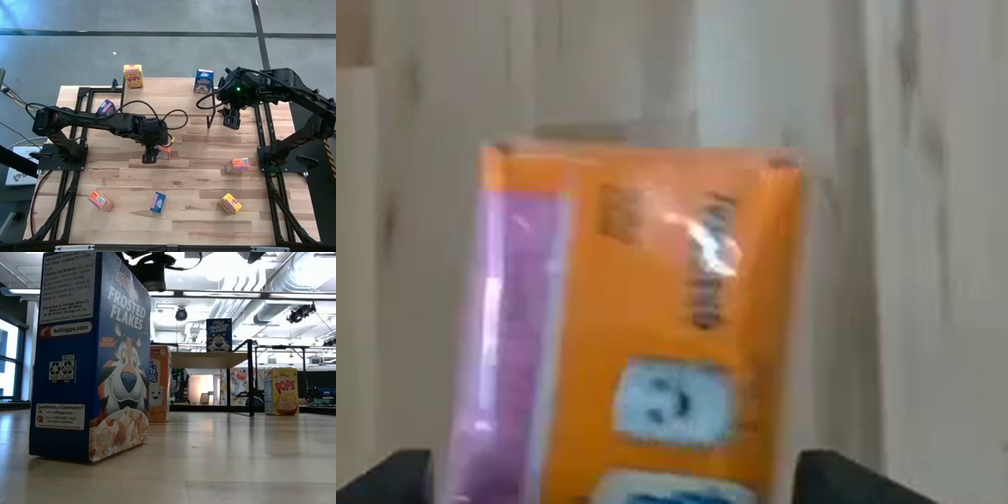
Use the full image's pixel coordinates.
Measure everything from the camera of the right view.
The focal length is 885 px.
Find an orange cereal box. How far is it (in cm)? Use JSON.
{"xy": [607, 432], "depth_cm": 10.8}
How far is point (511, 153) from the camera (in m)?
0.12
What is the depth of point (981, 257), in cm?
22.6
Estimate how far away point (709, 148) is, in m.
0.23
